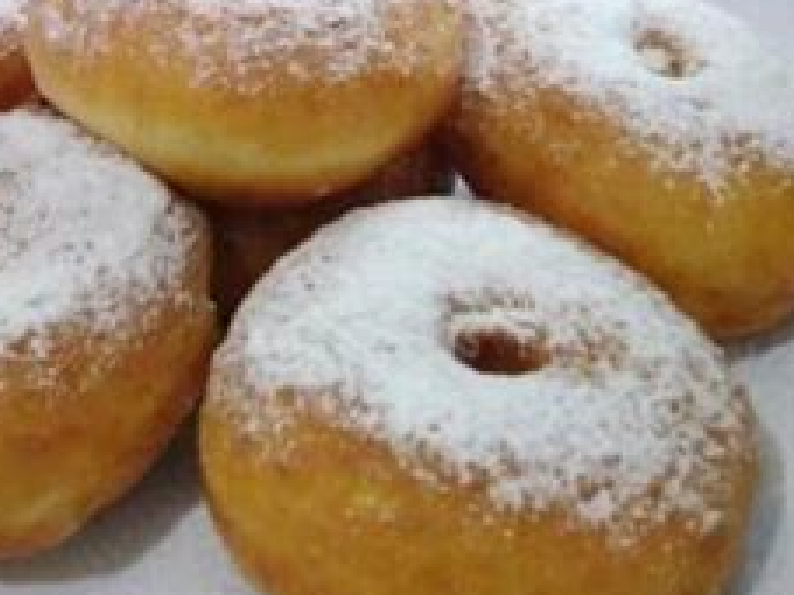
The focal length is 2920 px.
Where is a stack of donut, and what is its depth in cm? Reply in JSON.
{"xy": [292, 264], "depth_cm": 47.4}
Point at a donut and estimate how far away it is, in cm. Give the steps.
Pixel: (473, 446)
Edges: (215, 362), (739, 537)
Apparent size = √((739 - 215)² + (537 - 362)²) = 552 px
Physical size ≈ 8.3 cm
Depth = focal length · physical size / apparent size = 2920 · 8.3 / 552 = 43.9 cm
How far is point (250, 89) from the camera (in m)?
0.48
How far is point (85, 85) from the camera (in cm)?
49.0
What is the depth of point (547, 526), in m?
0.43
